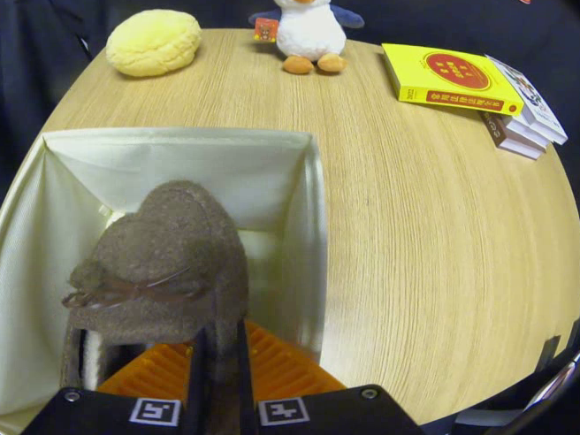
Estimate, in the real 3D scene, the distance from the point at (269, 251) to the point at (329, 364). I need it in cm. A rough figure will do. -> 15 cm
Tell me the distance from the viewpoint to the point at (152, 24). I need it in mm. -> 312 mm
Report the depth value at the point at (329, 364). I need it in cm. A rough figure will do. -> 26 cm
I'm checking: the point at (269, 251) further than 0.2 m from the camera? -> Yes
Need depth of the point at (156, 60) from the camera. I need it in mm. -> 350 mm
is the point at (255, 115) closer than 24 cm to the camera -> No
